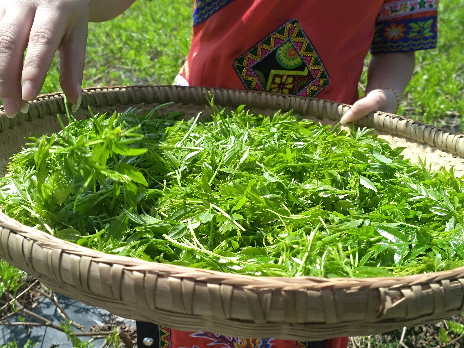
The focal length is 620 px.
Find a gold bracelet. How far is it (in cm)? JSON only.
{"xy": [396, 95], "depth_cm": 100.4}
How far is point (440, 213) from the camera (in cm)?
73.1
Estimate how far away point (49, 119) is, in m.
0.868
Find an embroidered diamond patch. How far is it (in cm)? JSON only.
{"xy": [283, 64], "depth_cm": 98.5}
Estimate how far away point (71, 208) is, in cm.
70.8
